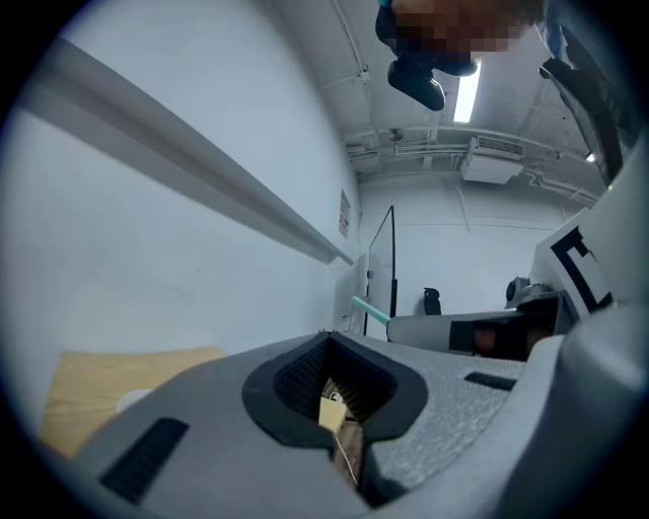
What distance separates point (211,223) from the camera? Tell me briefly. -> 58 cm or so.
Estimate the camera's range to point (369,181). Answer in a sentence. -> Its depth is about 262 cm.
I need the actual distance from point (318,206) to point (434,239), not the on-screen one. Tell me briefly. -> Around 191 cm.
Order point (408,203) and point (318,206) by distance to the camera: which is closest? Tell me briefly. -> Point (318,206), I think.
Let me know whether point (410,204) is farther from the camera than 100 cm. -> Yes
